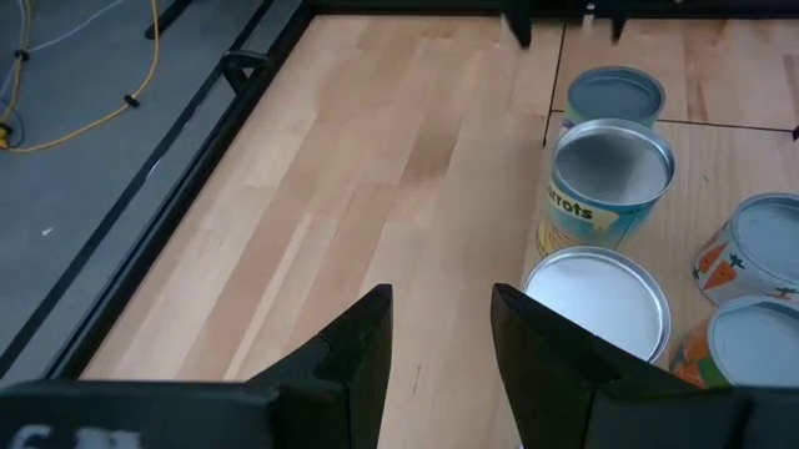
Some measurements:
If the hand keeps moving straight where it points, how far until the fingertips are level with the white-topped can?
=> 8.0 cm
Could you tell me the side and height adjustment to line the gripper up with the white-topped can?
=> 8.5 cm right, 5.0 cm down
